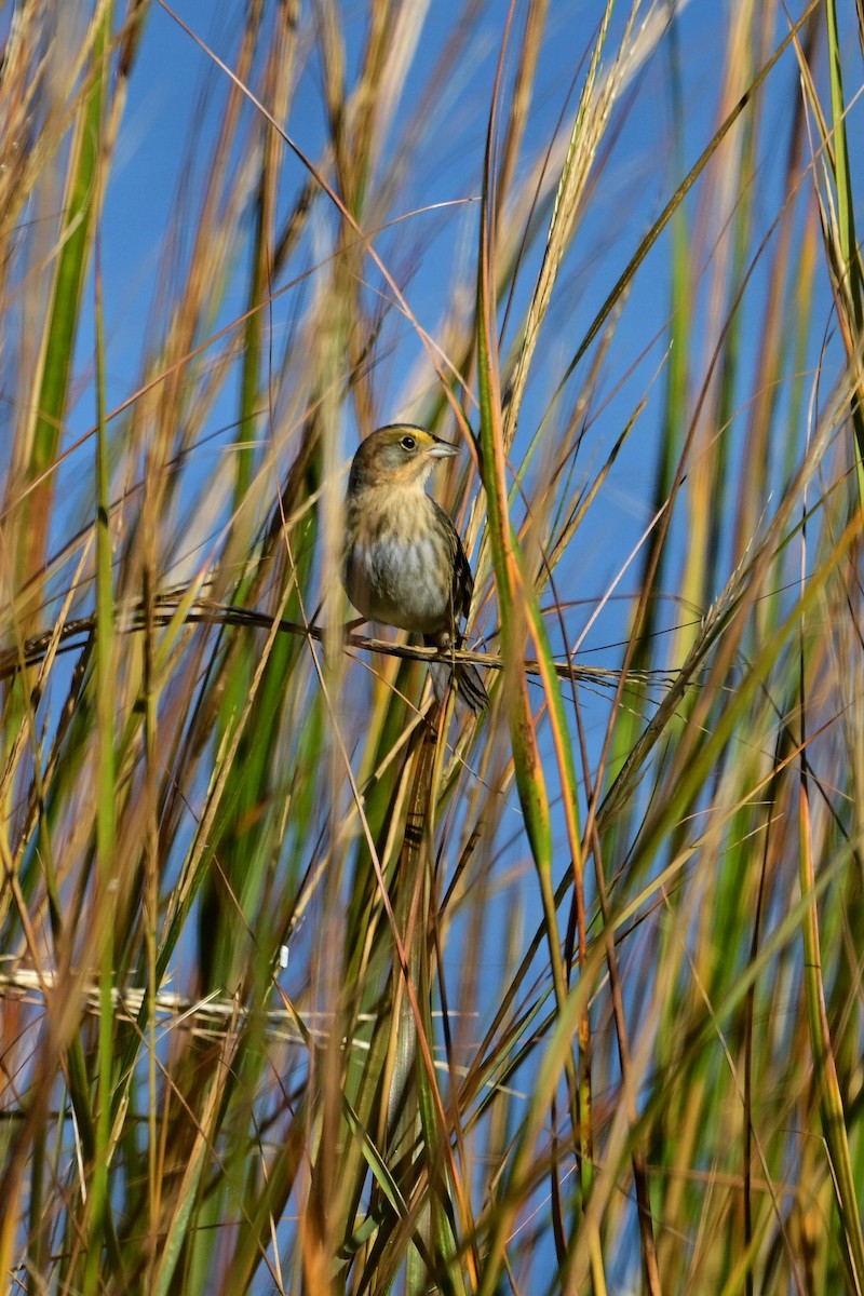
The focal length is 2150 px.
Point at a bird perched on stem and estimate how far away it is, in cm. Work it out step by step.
Pixel: (408, 550)
Endpoints: (377, 430), (473, 711)
Span in pixels = √((473 - 377)² + (711 - 430)²) = 297 px
Real span ≈ 11.3 cm
Depth = focal length × real span / span in pixels = 2150 × 11.3 / 297 = 81.8 cm
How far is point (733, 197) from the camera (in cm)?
61.4
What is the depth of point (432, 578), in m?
0.81
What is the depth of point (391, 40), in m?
0.60
